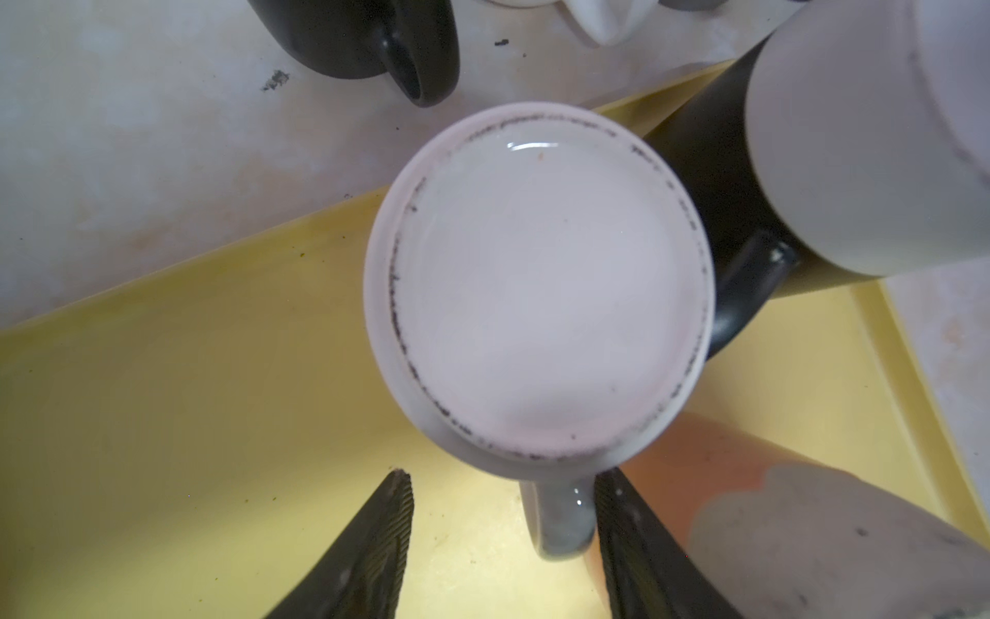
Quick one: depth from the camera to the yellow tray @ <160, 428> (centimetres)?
13.6 centimetres
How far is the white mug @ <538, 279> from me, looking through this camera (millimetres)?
75 millimetres
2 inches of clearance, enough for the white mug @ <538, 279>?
No
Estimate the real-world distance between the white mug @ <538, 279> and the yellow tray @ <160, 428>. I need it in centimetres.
16.3 centimetres
